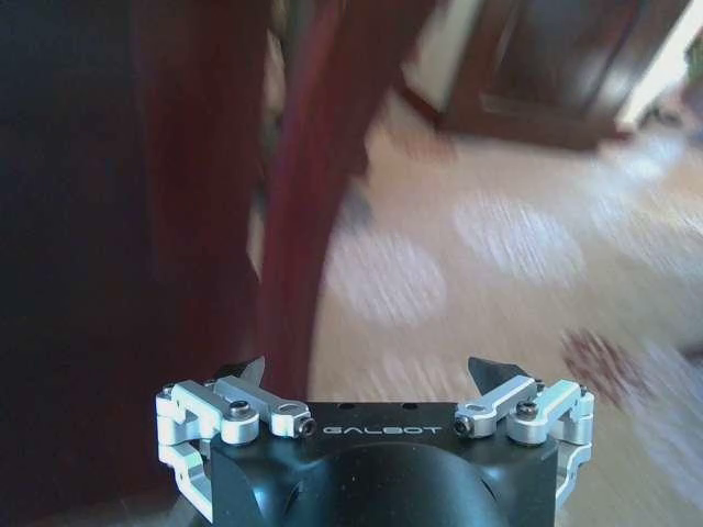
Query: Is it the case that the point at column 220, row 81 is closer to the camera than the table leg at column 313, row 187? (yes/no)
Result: no
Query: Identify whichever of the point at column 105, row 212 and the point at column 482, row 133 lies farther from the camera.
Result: the point at column 482, row 133
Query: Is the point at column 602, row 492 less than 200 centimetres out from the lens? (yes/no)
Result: yes
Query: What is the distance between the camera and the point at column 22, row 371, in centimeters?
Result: 63 centimetres
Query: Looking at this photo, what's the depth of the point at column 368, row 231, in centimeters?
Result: 124 centimetres
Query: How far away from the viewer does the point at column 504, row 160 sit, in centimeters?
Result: 184 centimetres
